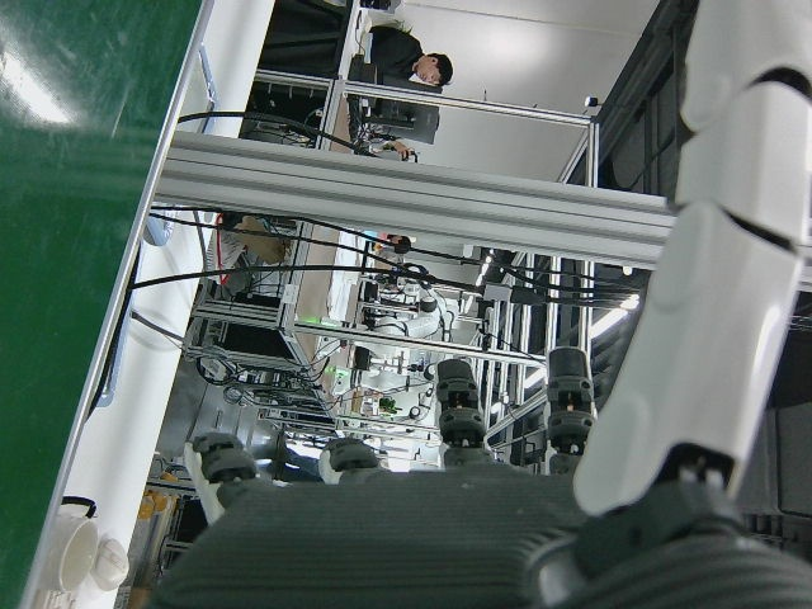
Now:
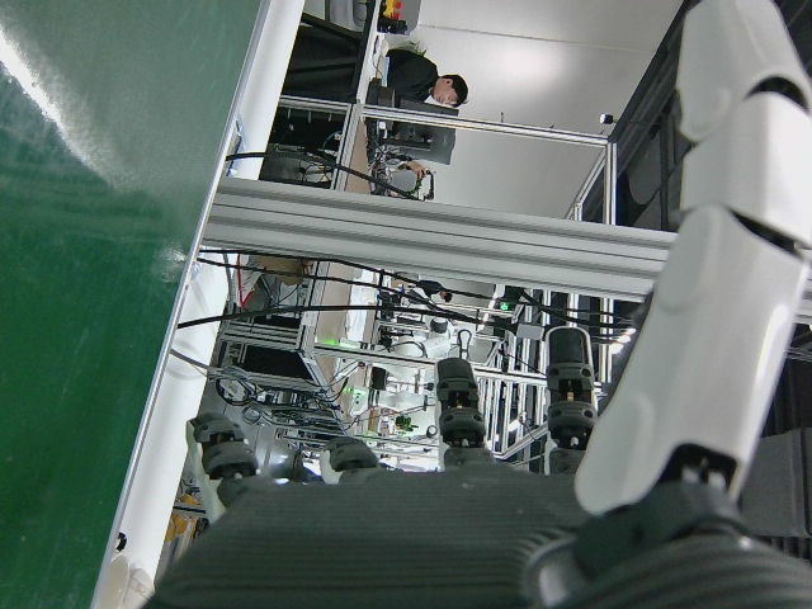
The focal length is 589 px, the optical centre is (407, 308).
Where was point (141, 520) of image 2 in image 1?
[113, 491]
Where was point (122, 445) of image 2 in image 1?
[68, 388]
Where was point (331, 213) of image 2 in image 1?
[298, 170]
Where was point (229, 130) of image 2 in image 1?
[185, 74]
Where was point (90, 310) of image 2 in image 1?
[26, 239]
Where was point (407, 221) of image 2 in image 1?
[375, 179]
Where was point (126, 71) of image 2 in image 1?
out of view
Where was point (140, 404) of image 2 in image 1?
[88, 347]
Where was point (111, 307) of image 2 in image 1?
[50, 240]
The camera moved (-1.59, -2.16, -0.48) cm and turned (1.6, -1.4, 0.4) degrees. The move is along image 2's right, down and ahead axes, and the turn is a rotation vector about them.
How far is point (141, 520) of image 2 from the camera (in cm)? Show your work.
Same point in image 1: (113, 491)
Lens distortion: small
Corrected for the turn = (113, 491) rotated by (-1.6, 1.4, -0.4) degrees = (130, 509)
Shift in x = 130 - 141 = -11 px
Pixels from centre = 130 - 407 = -277 px
Depth = (focal length * move right - pixels from centre * move ahead) / shift = (589 * (-1.59) - (-277) * (-0.48)) / (-11) = (-936.51 - 132.96) / (-11) = -1069.47 / (-11) = 97.2 cm
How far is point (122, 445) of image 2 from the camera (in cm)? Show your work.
Same point in image 1: (68, 388)
Lens distortion: small
Corrected for the turn = (68, 388) rotated by (-1.6, 1.4, -0.4) degrees = (86, 406)
Shift in y = 406 - 445 = -39 px
Pixels from centre = 406 - 308 = 98 px
Depth = (focal length * move down - pixels from centre * move ahead) / shift = (589 * (-2.16) - 98 * (-0.48)) / (-39) = (-1272.24 - (-47.04)) / (-39) = -1225.2 / (-39) = 31.4 cm
